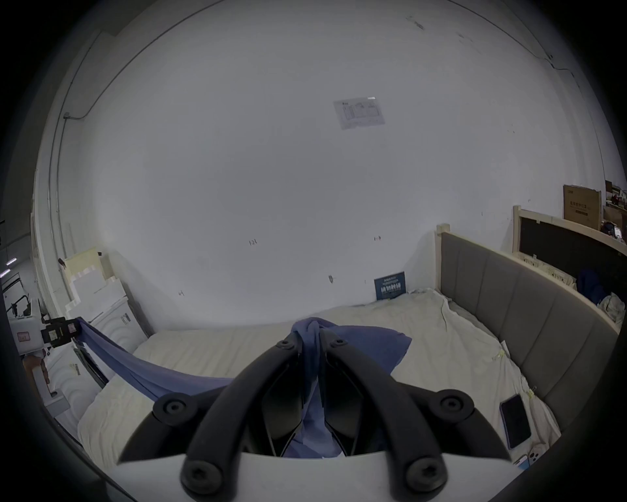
Let me know the depth of the point at (379, 278).
Answer: 94.6 centimetres
Estimate, in the real 3D scene, the distance from the point at (351, 148) to the point at (217, 242).
Answer: 83.5 centimetres
Report the depth value at the point at (217, 242).
Answer: 91.5 centimetres
How far apart, point to point, are the point at (288, 138) and the point at (391, 244)?
Answer: 72.9 centimetres
The point at (351, 148) or the point at (391, 244), which one's closer?
Answer: The point at (351, 148)
Looking at this photo, what's the depth of the point at (288, 138)?
Answer: 76.6 centimetres
Where along the depth axis is the point at (289, 205), counting from the camera?
Answer: 85.6 centimetres
